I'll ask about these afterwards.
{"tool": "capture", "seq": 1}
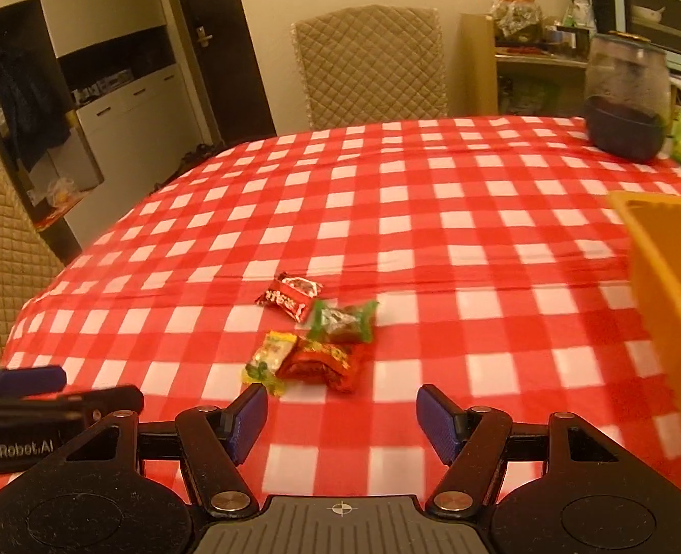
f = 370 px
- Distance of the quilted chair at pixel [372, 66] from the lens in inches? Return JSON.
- {"value_in": 39.1}
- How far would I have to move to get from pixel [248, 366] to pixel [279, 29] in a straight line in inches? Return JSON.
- {"value_in": 51.8}
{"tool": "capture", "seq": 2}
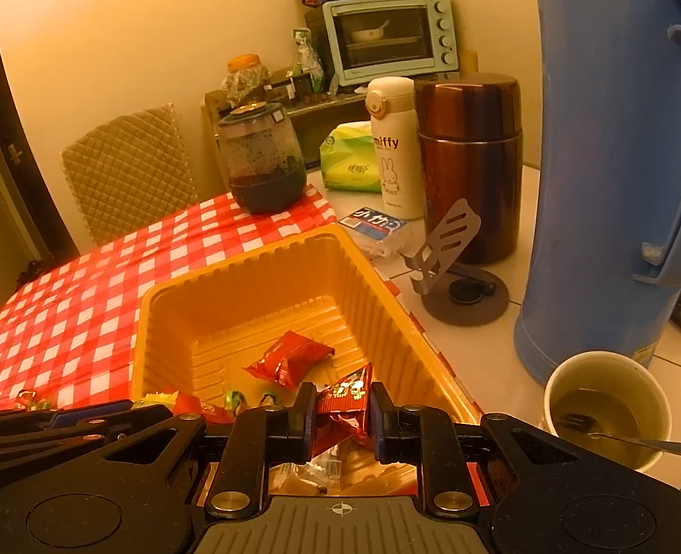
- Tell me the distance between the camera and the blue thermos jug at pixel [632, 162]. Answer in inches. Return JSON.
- {"value_in": 5.7}
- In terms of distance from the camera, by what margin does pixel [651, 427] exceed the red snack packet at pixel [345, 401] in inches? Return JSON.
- {"value_in": 1.3}
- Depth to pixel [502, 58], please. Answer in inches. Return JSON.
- {"value_in": 38.3}
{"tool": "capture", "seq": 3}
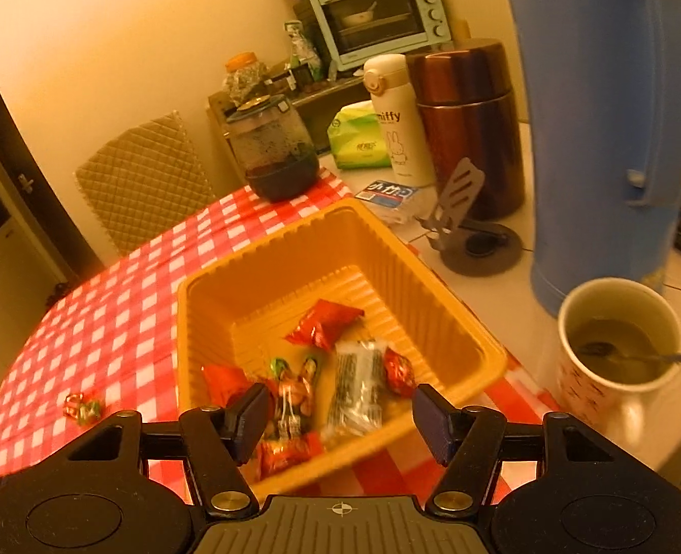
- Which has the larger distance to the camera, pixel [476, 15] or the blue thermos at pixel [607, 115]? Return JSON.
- {"value": "pixel [476, 15]"}
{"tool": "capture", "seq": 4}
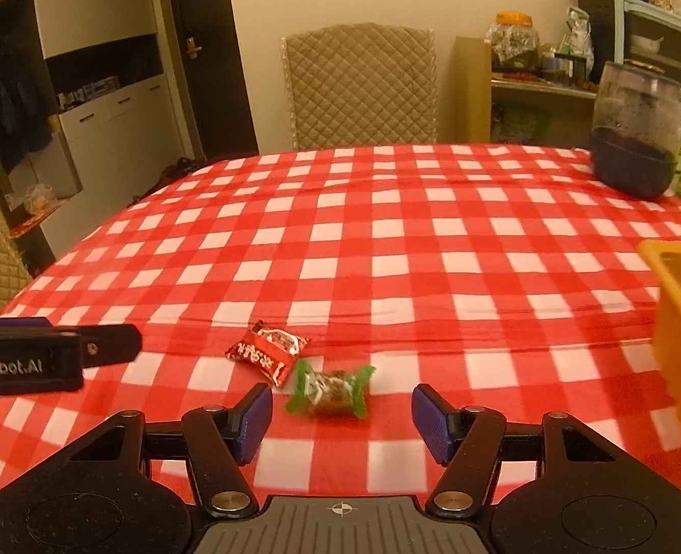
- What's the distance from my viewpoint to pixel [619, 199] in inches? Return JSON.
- {"value_in": 14.0}
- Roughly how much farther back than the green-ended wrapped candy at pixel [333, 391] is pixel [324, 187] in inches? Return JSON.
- {"value_in": 9.1}
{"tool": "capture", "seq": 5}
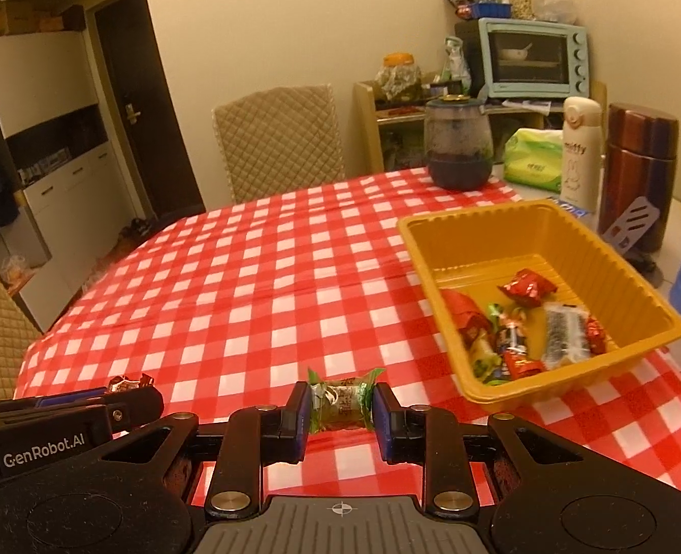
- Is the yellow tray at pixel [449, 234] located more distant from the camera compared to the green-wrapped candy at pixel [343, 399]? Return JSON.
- {"value": true}
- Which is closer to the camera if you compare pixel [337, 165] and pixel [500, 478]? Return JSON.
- {"value": "pixel [500, 478]"}
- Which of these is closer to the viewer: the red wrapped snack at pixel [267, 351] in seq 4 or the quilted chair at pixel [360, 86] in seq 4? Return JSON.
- {"value": "red wrapped snack"}
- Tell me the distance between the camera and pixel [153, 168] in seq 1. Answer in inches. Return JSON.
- {"value_in": 93.4}
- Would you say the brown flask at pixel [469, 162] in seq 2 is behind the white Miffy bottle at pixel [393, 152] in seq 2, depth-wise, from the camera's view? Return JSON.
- {"value": false}
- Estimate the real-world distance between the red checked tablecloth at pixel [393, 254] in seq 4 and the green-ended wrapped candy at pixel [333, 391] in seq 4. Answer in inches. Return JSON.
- {"value_in": 5.8}
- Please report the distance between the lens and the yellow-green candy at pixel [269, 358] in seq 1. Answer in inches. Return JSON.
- {"value_in": 8.9}
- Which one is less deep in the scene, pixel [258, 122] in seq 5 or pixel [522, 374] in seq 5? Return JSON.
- {"value": "pixel [522, 374] in seq 5"}
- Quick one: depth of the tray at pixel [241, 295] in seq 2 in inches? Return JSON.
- {"value_in": 14.9}
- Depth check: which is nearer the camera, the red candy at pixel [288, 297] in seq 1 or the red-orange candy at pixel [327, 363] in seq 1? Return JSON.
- {"value": "red-orange candy"}
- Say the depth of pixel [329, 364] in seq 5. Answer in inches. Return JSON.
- {"value_in": 14.2}
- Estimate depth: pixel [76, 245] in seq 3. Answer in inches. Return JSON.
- {"value_in": 109.2}
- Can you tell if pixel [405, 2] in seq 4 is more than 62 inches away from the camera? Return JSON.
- {"value": false}
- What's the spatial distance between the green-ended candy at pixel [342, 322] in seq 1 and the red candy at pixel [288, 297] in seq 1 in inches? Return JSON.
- {"value_in": 1.9}
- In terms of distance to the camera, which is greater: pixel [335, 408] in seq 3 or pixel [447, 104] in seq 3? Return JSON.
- {"value": "pixel [447, 104] in seq 3"}
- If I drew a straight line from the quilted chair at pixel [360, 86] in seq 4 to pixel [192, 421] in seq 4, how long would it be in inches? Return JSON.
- {"value_in": 42.2}
